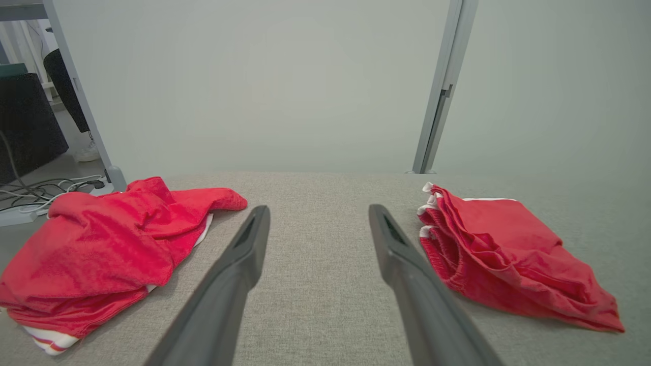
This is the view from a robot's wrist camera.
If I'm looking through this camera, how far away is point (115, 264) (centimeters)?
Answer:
about 21.8 cm
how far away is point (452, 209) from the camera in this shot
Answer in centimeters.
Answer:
about 27.7 cm
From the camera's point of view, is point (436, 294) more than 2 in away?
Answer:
yes
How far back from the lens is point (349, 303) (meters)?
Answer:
about 0.240 m
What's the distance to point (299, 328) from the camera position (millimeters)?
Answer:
about 219 mm
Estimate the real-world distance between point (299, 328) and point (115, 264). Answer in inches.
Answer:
about 6.9 in
